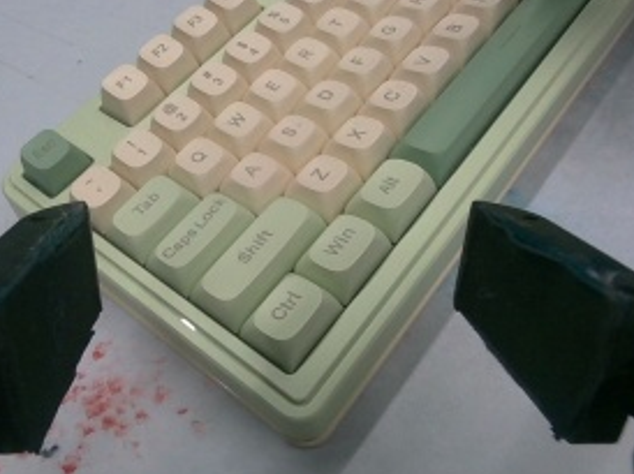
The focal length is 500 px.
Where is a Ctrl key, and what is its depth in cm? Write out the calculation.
Pixel: (288, 324)
Opposite edges: (263, 355), (316, 288)
Size in pixels = √((316 - 263)² + (355 - 288)²) = 85 px
Real size ≈ 2.2 cm
Distance from the camera = focal length × real size / size in pixels = 500 × 2.2 / 85 = 12.9 cm
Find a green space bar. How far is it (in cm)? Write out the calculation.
Pixel: (438, 144)
Opposite edges: (472, 56), (514, 90)
Size in pixels = √((514 - 472)² + (90 - 56)²) = 54 px
Real size ≈ 1.7 cm
Distance from the camera = focal length × real size / size in pixels = 500 × 1.7 / 54 = 15.7 cm
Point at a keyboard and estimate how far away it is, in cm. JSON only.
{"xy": [281, 153], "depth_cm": 15.6}
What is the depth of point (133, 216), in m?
0.152
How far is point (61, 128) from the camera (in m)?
0.187
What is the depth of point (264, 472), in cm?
13.5
